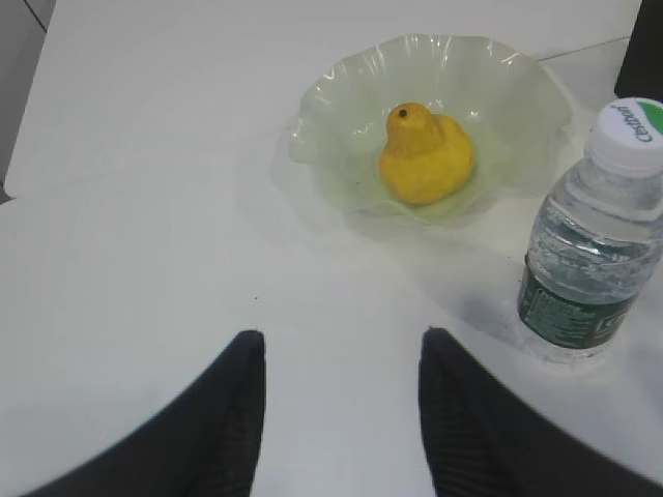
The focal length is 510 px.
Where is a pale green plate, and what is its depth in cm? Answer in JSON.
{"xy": [474, 80], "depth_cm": 46.5}
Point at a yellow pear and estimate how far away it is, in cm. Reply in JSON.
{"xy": [427, 154], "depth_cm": 38.1}
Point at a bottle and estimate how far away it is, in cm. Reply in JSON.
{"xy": [595, 249], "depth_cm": 24.4}
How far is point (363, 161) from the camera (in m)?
0.464
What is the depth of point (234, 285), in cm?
41.0
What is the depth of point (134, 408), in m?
0.362
